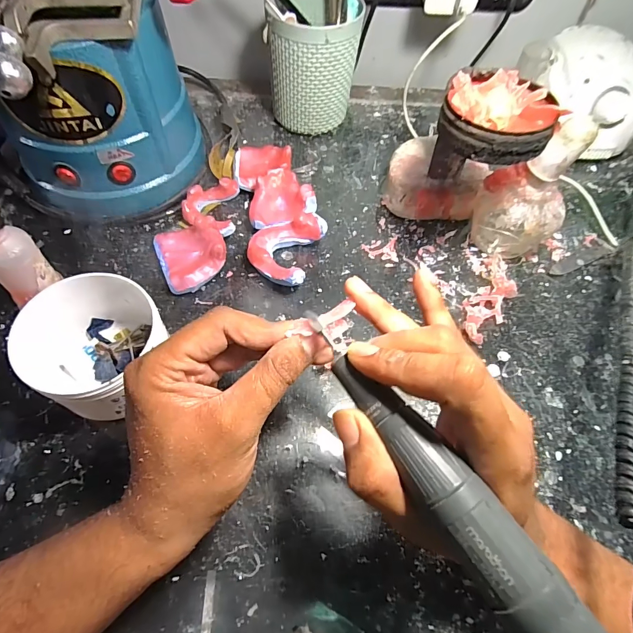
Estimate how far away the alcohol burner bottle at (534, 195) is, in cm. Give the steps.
Opposite edges: (568, 114), (511, 259)
True span ~ 13.2 cm
Apparent span = sqrt((568 - 511)**2 + (259 - 114)**2) = 156 px
Focal length ~ 380 px
Depth = focal length * true span / apparent span = 380 * 13.2 / 156 = 32.2 cm
